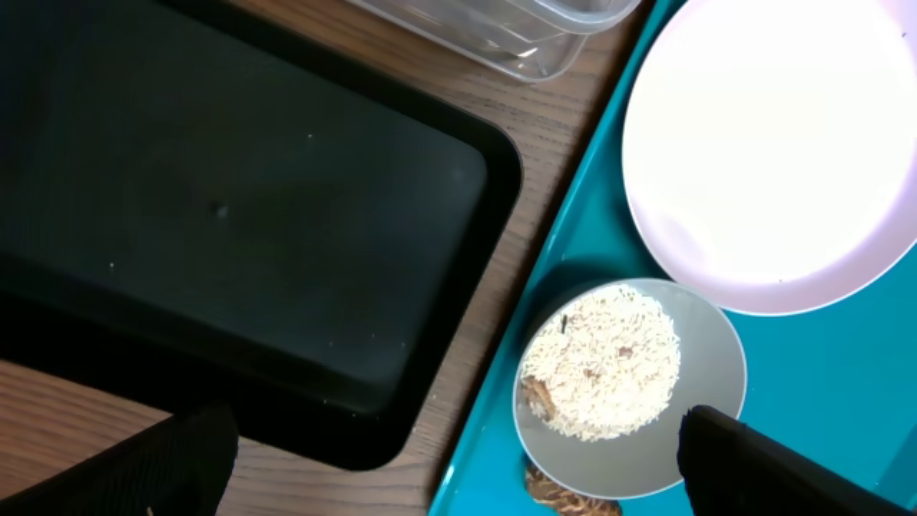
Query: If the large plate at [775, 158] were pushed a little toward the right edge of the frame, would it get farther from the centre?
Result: Yes.
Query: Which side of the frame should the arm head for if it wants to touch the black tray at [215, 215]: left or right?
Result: Left.
